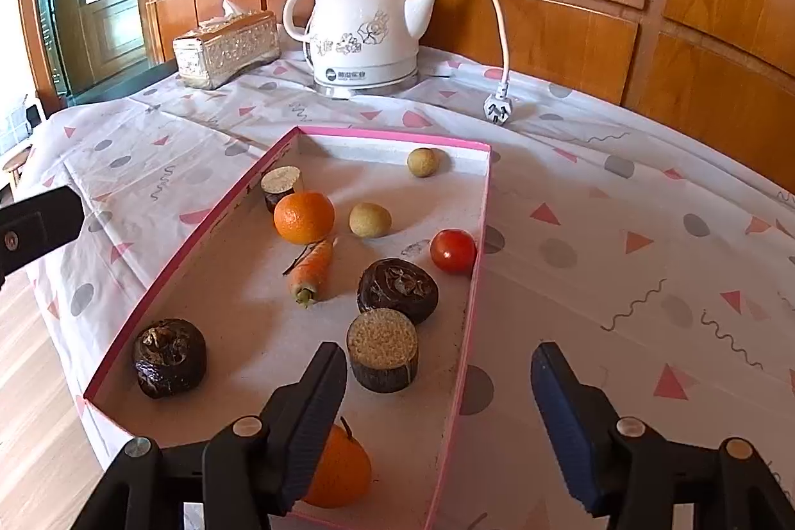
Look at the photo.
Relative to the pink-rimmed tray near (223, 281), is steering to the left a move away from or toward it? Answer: toward
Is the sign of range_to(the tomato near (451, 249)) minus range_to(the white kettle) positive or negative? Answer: negative
